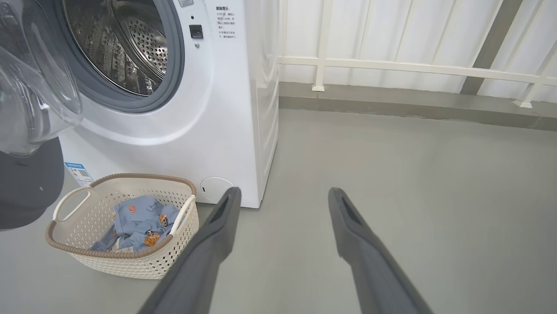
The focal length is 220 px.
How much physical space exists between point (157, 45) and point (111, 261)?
57.8 cm

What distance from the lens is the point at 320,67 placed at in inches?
44.56

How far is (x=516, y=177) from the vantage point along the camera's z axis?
2.418 feet

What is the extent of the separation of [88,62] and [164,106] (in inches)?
9.00

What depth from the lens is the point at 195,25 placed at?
0.37 meters

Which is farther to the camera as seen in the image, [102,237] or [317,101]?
[317,101]

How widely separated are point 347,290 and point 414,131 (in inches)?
32.14

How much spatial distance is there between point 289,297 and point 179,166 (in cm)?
38.9

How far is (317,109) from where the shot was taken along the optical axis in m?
1.15

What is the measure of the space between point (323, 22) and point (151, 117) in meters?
0.90

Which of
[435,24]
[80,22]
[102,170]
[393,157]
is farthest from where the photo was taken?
[435,24]

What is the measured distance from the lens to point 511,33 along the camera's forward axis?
1.02 meters

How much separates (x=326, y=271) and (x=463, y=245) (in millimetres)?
359

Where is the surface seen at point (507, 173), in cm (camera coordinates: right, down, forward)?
(81.1, 6.0, 75.3)

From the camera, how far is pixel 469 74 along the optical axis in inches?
42.03

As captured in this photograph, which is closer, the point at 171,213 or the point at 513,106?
the point at 171,213

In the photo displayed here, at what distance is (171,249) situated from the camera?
417 millimetres

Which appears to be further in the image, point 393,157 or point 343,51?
point 343,51

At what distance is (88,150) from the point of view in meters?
0.55

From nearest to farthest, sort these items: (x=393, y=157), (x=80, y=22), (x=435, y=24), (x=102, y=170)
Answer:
1. (x=80, y=22)
2. (x=102, y=170)
3. (x=393, y=157)
4. (x=435, y=24)

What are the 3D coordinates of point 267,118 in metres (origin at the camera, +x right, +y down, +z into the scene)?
(-0.031, -0.103, 0.606)

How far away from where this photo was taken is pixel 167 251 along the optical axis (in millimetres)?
409

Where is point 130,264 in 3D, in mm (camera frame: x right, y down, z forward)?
(-269, 195, 391)
